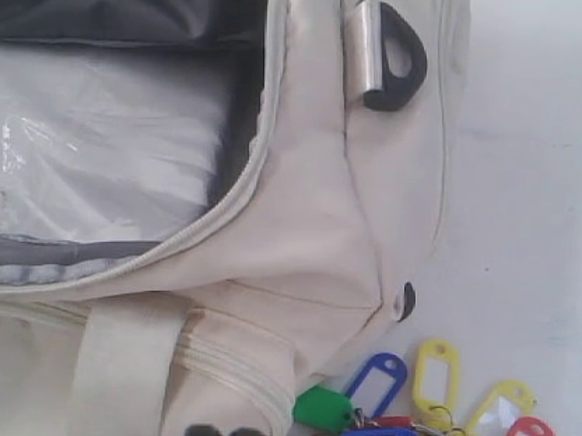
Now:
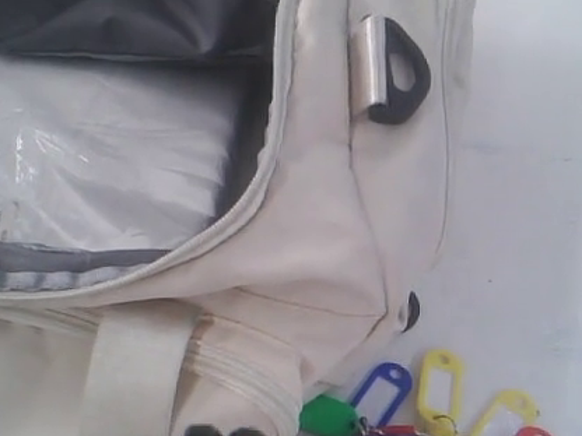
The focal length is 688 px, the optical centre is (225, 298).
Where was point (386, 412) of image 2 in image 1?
[381, 403]
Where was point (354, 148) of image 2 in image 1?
[349, 136]
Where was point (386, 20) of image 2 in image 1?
[381, 4]
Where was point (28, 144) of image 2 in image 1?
[16, 133]
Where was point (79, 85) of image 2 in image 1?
[67, 72]
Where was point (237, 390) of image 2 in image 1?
[229, 384]
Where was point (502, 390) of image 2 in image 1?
[499, 381]
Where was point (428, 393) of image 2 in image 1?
[424, 383]
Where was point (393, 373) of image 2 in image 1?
[389, 364]
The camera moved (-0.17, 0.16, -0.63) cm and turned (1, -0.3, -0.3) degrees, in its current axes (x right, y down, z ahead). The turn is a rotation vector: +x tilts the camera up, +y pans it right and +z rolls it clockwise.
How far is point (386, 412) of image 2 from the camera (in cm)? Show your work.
Match in image 1: (381, 403)
Lens distortion: small
Without the rotation = (381, 403) rotated by (-1, 0.3, 0.3) degrees = (385, 416)
Disparity in y = 416 - 412 = 4 px, too small to triangulate
Depth ≈ 37.7 cm
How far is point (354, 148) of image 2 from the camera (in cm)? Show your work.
Match in image 1: (349, 136)
Lens distortion: small
Without the rotation = (349, 136) rotated by (-1, 0.3, 0.3) degrees = (353, 149)
Disparity in x = 353 - 354 = -1 px, too small to triangulate
Depth ≈ 28.6 cm
